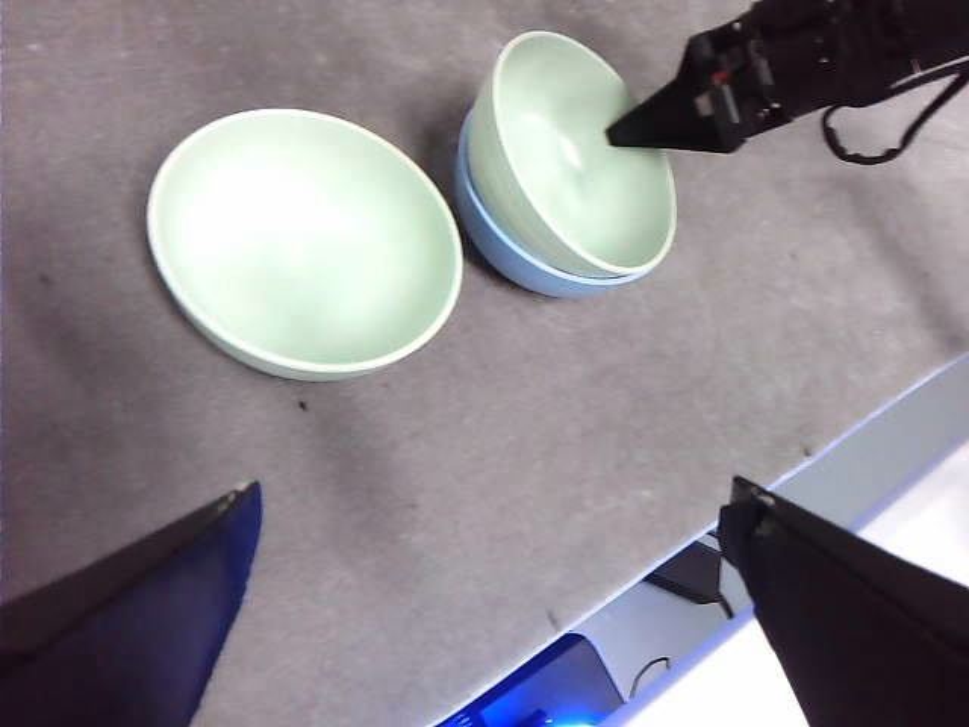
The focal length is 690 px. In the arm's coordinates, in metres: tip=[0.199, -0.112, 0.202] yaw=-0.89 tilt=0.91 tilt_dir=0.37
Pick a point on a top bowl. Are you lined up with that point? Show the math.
Top bowl: pixel (308, 246)
Going straight down, the gripper lands at: (331, 633)
Gap right in the picture: about -0.035 m
Gap up in the picture: about 0.188 m
Picture right, in the arm's axes = (cos(yaw), sin(yaw)) = (cos(-0.89), sin(-0.89)) = (0.629, -0.777)
Picture up, in the arm's axes = (-sin(yaw), cos(yaw)) = (0.777, 0.629)
Move = gap right * picture right + gap up * picture up = -0.035 * (0.629, -0.777) + 0.188 * (0.777, 0.629) = (0.124, 0.145) m
Target = tip + move = (0.199, -0.112) + (0.124, 0.145) = (0.323, 0.033) m
Distance to move = sqrt(0.124^2 + 0.145^2) = 0.191 m
Lined up (within 0.02 m)? 0.191 >= 0.02, so no
